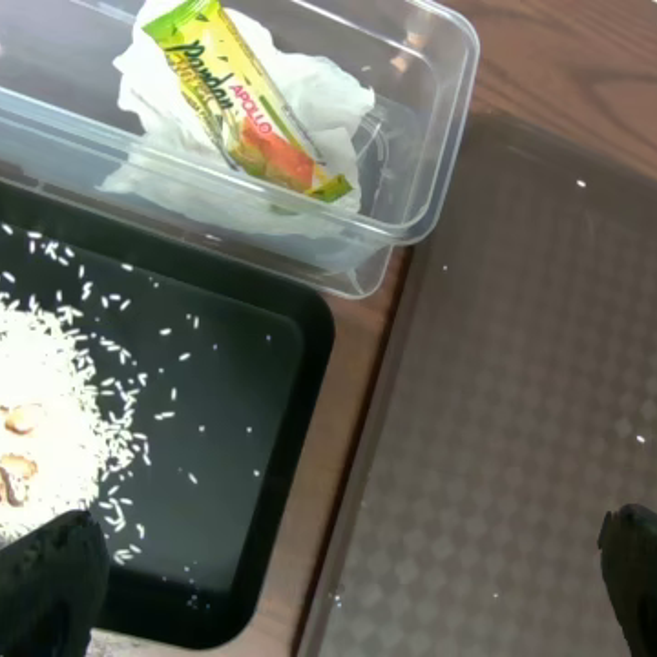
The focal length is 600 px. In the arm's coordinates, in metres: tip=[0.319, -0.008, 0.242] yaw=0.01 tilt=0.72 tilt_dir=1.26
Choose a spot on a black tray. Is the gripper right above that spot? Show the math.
Black tray: pixel (181, 603)
Spot straight below the gripper: (227, 483)
Gap right in the picture: about -0.021 m
Gap up in the picture: about -0.061 m
Picture right, in the arm's axes = (cos(yaw), sin(yaw)) = (cos(0.01), sin(0.01)) = (1.000, 0.010)
Picture up, in the arm's axes = (-sin(yaw), cos(yaw)) = (-0.010, 1.000)
Move = gap right * picture right + gap up * picture up = -0.021 * (1.000, 0.010) + (-0.061) * (-0.010, 1.000) = (-0.020, -0.061) m
Goal = tip + move = (0.319, -0.008) + (-0.020, -0.061) = (0.299, -0.069) m
Distance to move = sqrt((-0.020)^2 + (-0.061)^2) = 0.064 m
Lined up (within 0.02 m)? 0.064 >= 0.02, so no
